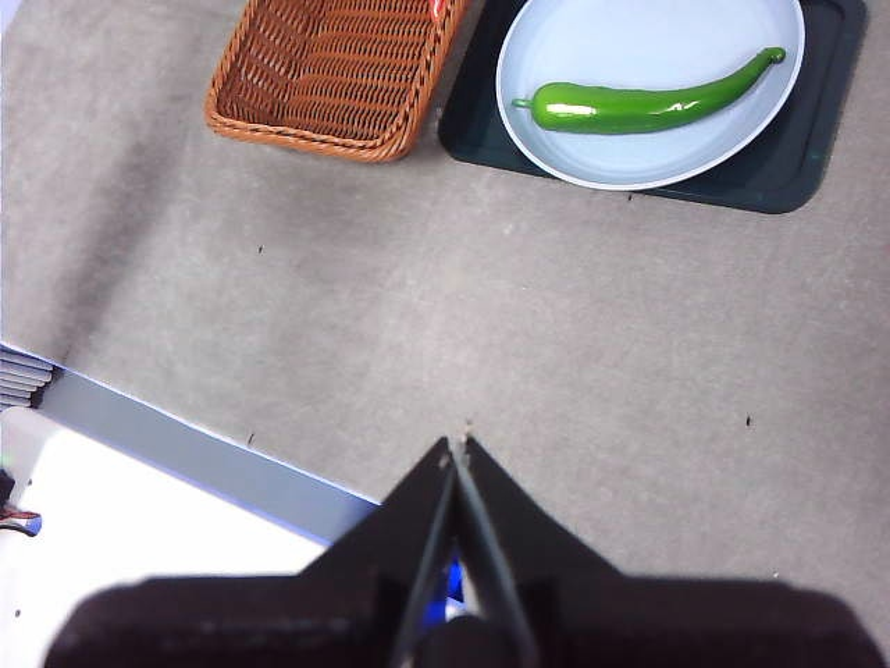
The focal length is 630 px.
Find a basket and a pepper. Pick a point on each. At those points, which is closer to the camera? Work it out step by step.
Basket: pixel (335, 71), depth ≈ 53.7 cm
Pepper: pixel (647, 106), depth ≈ 40.9 cm
Comparison: 40.9 < 53.7
Closer to the camera: pepper
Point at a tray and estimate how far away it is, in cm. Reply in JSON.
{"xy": [821, 113], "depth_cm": 39.9}
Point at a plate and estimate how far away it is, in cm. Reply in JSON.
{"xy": [584, 48], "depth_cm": 46.1}
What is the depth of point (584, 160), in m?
0.441
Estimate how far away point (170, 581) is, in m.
0.058
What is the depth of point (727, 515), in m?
0.361
